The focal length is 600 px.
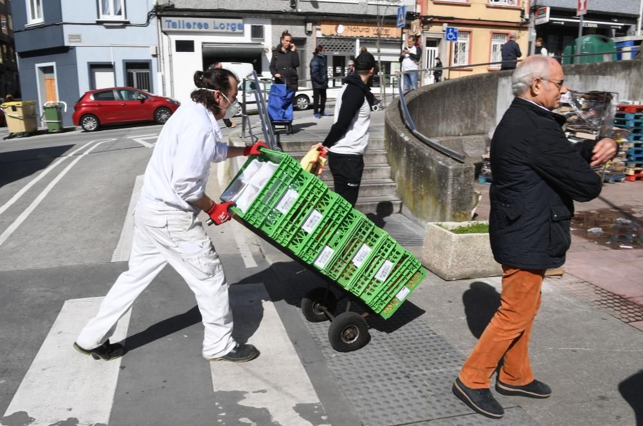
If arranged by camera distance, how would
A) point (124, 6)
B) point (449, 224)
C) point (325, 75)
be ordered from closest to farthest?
point (449, 224) → point (325, 75) → point (124, 6)

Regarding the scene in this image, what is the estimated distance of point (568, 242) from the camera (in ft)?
11.5

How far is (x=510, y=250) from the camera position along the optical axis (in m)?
3.49

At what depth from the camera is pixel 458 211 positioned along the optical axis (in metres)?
7.36

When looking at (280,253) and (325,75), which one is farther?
(325,75)

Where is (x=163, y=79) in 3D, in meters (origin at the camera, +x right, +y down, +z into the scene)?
(-7.60, -6.44, 29.05)

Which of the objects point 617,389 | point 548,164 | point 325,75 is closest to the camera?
point 548,164

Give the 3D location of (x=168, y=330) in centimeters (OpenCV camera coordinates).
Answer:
(-124, 95, 486)

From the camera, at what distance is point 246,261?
6.74 meters

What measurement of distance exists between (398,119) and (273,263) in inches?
165

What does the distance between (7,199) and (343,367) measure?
819 cm

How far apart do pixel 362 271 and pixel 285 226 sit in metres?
0.69

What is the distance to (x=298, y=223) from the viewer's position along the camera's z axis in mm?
4129

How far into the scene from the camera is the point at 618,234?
7789 mm

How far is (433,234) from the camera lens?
6.34 meters

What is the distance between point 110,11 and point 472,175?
2629cm

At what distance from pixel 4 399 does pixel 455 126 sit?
1115 cm

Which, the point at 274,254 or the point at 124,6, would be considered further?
the point at 124,6

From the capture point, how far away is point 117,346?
4414 mm

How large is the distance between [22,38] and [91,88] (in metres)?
6.03

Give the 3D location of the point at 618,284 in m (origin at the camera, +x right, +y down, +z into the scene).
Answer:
(2.92, 0.70, 5.94)

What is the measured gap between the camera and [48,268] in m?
6.50

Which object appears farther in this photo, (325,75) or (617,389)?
(325,75)
